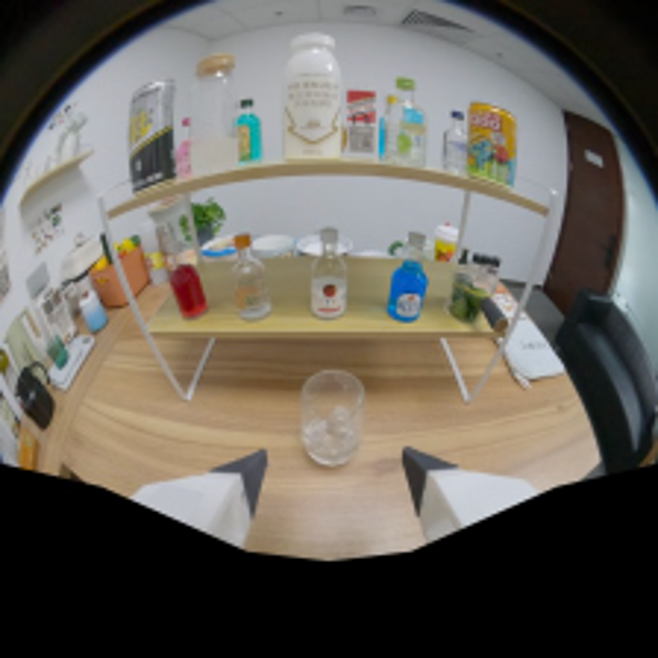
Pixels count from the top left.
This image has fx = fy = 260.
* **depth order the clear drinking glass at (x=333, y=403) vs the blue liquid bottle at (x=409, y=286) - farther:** the clear drinking glass
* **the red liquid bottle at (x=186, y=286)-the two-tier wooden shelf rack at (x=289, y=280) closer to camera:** the red liquid bottle
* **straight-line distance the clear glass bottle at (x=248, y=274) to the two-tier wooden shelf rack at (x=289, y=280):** 4.4 in
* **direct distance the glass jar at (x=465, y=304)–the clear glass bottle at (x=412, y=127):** 8.0 in
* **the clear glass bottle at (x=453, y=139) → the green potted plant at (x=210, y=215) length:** 54.8 in
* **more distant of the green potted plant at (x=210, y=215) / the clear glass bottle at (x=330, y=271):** the green potted plant
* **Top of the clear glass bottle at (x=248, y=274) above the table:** 9.9 in
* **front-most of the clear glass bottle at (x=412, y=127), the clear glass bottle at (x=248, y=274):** the clear glass bottle at (x=412, y=127)
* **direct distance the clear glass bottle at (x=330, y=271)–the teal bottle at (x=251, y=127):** 8.6 in
